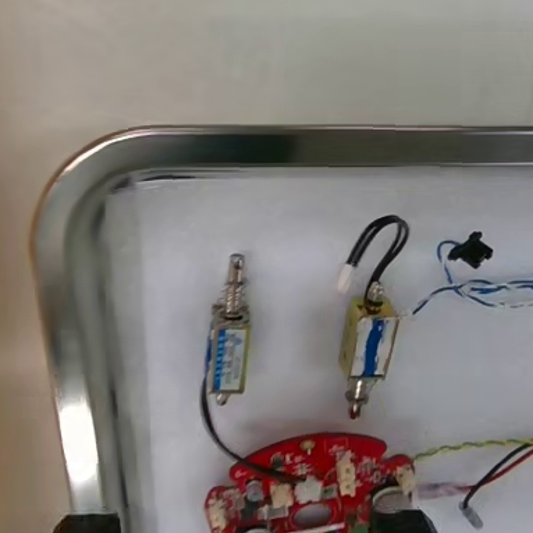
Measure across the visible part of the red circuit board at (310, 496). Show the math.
Actual size ≈ 7.5 cm
Opposite edges: (206, 514), (377, 486)
Apparent size = sqrt((377 - 206)^2 + (514 - 486)^2) = 173 px
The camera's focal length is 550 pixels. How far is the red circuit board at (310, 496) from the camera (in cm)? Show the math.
Depth = focal length * actual size / apparent size = 550 * 7.5 / 173 = 23.8 cm
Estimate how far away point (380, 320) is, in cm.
20.0
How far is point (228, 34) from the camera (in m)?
0.17
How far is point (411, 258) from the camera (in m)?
0.21
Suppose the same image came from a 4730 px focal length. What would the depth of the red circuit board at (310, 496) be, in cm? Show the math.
Depth = focal length * actual size / apparent size = 4730 * 7.5 / 173 = 205.1 cm
